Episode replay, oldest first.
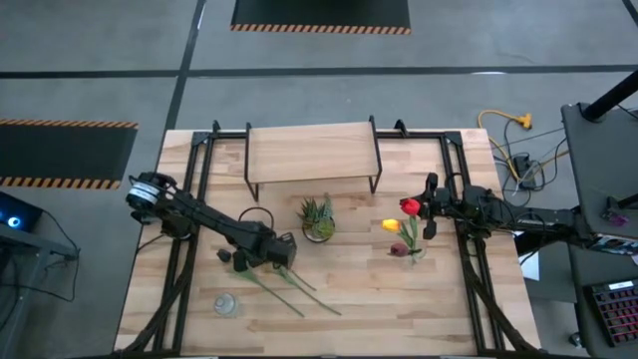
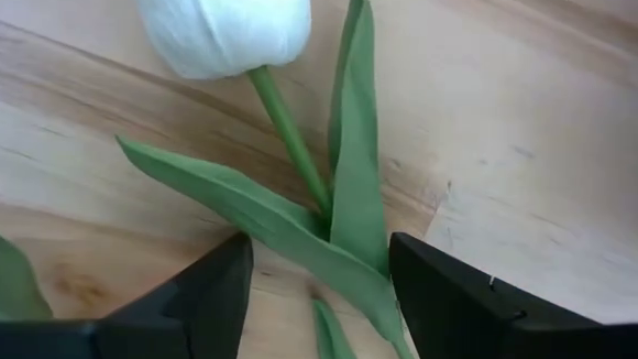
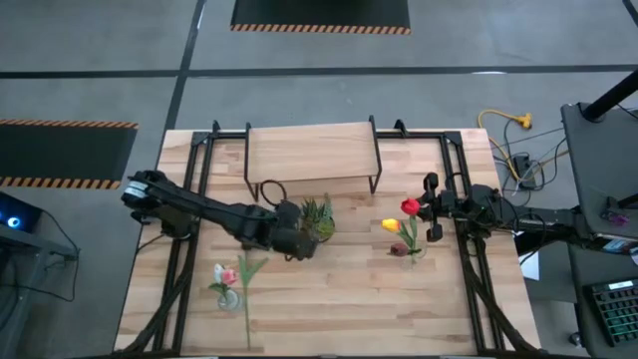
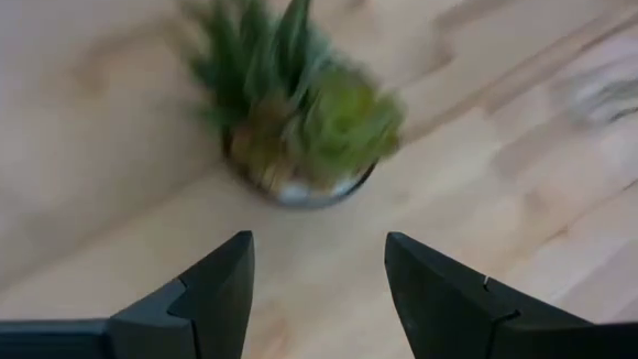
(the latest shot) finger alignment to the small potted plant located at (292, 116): Left: 0.9 cm and up: 2.5 cm
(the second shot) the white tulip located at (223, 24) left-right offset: Left: 2.4 cm
